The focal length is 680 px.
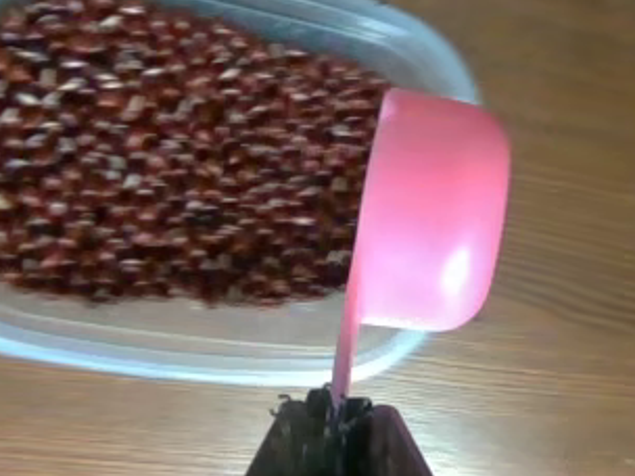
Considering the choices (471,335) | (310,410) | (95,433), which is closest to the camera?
(310,410)

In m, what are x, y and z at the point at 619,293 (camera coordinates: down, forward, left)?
(0.026, 0.314, -0.142)

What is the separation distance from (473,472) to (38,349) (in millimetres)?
206

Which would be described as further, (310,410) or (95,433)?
(95,433)

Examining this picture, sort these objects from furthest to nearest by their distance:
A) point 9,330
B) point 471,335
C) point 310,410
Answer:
point 471,335, point 9,330, point 310,410

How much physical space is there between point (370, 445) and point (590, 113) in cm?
25.8

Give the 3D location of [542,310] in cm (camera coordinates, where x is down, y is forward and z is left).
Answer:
(3.3, 30.7, -10.3)

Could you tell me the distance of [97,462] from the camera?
0.905ft

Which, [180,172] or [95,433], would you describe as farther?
[95,433]

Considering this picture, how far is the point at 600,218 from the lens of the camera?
0.30 metres

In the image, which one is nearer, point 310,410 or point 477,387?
point 310,410

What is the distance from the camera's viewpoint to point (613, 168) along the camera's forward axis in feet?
0.99

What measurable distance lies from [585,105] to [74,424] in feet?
0.82

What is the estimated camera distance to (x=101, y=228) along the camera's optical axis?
0.21m

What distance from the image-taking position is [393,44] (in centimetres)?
19.9

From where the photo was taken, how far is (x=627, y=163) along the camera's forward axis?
0.995ft

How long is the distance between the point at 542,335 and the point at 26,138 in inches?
9.03

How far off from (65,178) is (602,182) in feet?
0.74

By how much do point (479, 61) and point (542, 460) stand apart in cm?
18.8

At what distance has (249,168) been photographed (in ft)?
0.75

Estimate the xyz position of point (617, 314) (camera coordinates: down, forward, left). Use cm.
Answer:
(3.6, 31.6, -14.2)

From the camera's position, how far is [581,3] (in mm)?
284

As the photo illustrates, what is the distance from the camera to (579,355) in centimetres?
31.5
